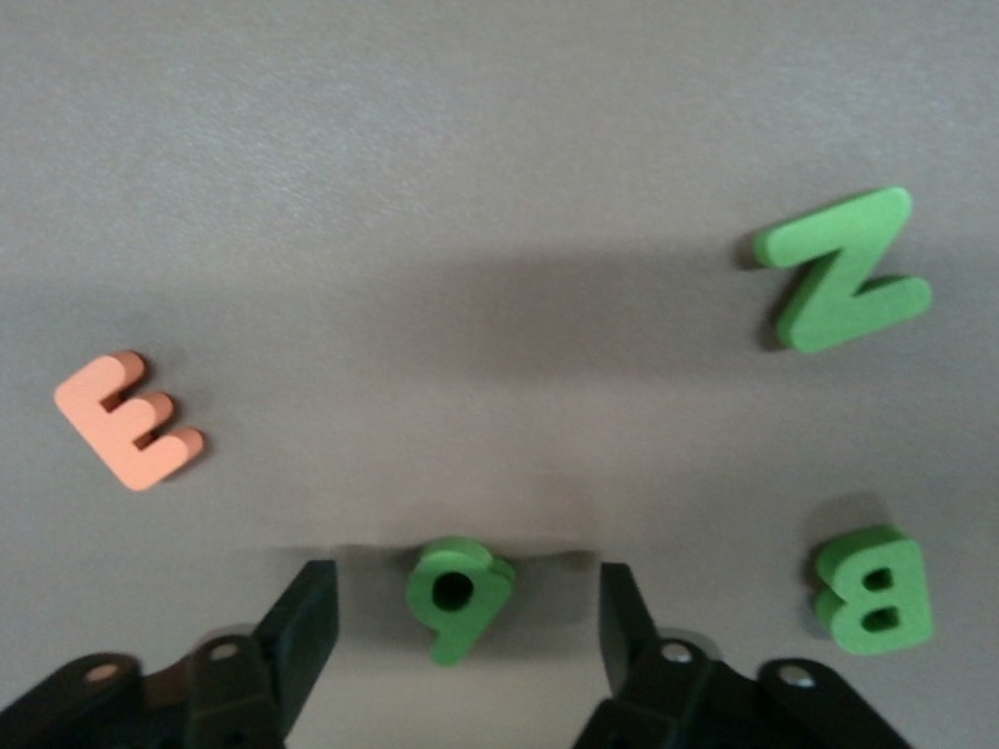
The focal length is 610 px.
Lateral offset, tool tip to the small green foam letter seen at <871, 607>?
Close to 10 cm to the right.
